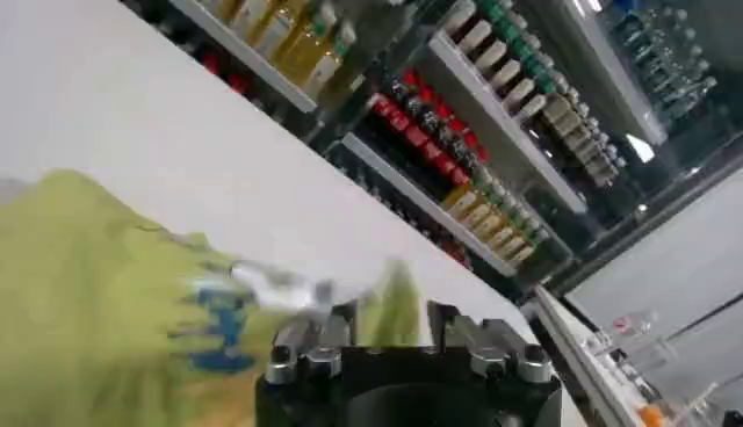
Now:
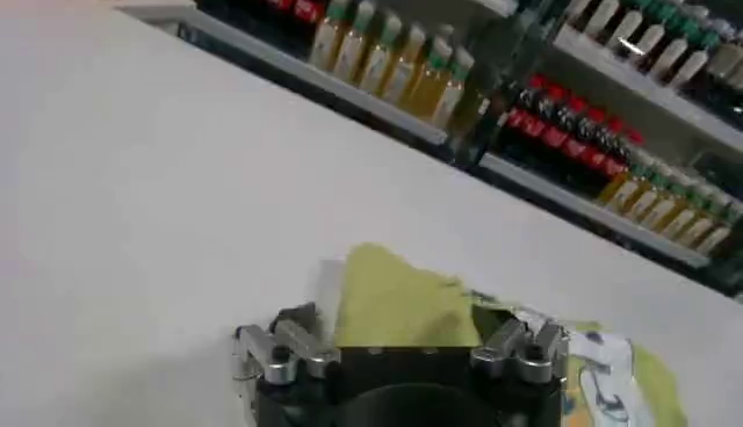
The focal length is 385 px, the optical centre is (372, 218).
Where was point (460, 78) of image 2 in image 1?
[339, 51]
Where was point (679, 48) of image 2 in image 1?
[527, 86]
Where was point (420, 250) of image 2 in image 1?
[189, 193]
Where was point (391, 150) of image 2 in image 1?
[218, 90]
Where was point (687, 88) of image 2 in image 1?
[527, 124]
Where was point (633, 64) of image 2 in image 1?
[491, 88]
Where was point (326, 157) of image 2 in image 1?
[111, 67]
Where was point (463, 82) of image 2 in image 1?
[342, 57]
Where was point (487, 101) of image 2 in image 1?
[360, 77]
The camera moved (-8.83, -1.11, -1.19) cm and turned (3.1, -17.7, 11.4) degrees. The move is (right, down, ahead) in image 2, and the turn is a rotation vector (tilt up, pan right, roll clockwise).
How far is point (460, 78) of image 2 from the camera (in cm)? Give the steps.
Same point in image 1: (339, 51)
Lens distortion: small
With the camera's turn undone = (339, 51) rotated by (-3.1, 17.7, -11.4) degrees = (428, 72)
Parallax in x = 428 - 460 = -32 px
Pixels from centre = 428 - 372 = 56 px
Depth = (focal length * move right - pixels from centre * move ahead) / parallax = (385 * (-8.83) - 56 * (-1.19)) / (-32) = (-3399.55 - (-66.64)) / (-32) = -3332.91 / (-32) = 104.2 cm
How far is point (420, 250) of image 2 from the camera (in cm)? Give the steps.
Same point in image 1: (189, 193)
Lens distortion: small
With the camera's turn undone = (189, 193) rotated by (-3.1, 17.7, -11.4) degrees = (320, 237)
Parallax in x = 320 - 420 = -100 px
Pixels from centre = 320 - 372 = -52 px
Depth = (focal length * move right - pixels from centre * move ahead) / parallax = (385 * (-8.83) - (-52) * (-1.19)) / (-100) = (-3399.55 - 61.88) / (-100) = -3461.43 / (-100) = 34.6 cm
